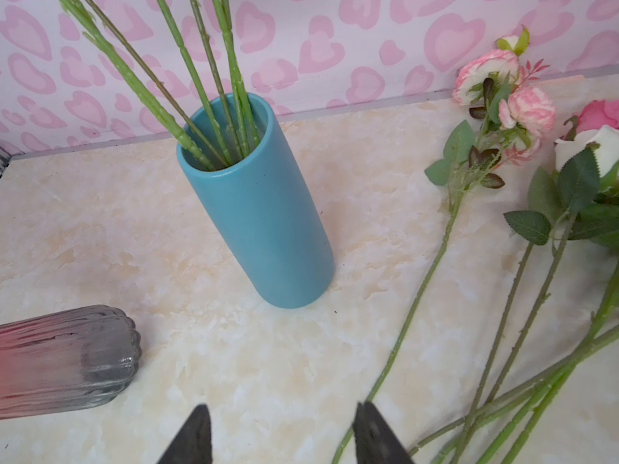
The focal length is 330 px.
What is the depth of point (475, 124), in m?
0.43
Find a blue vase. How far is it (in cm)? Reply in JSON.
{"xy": [256, 199], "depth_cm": 21.8}
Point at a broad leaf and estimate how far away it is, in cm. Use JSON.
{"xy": [579, 177], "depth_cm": 30.6}
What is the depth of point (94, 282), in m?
0.47
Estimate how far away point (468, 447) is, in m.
0.28
